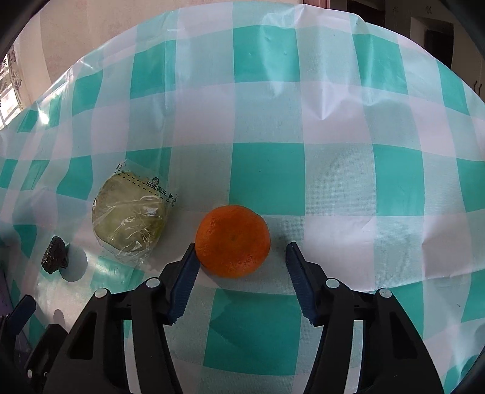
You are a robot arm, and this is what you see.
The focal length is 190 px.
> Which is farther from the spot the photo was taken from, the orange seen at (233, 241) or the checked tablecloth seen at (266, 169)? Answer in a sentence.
The checked tablecloth is farther.
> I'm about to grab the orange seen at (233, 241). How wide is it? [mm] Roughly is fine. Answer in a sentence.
My estimate is 43 mm.
